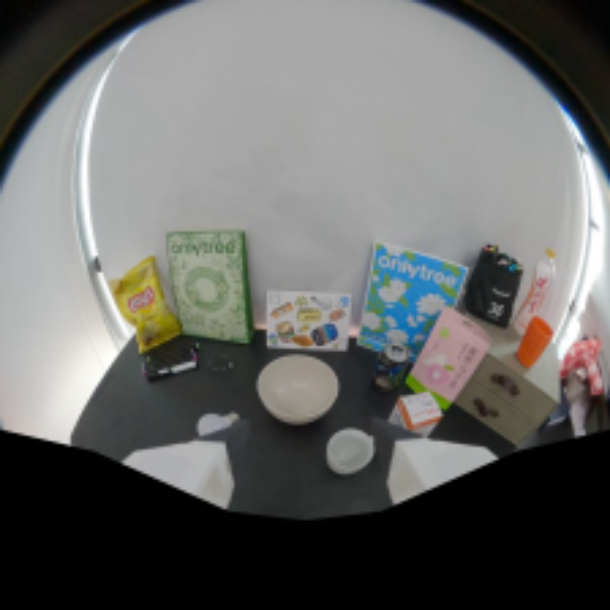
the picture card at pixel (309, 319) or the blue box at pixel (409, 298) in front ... blue box
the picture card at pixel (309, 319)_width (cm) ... 14.0
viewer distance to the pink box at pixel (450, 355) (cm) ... 42.0
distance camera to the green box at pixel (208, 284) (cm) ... 53.5
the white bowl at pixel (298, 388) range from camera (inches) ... 19.1
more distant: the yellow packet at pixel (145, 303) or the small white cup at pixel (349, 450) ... yellow packet
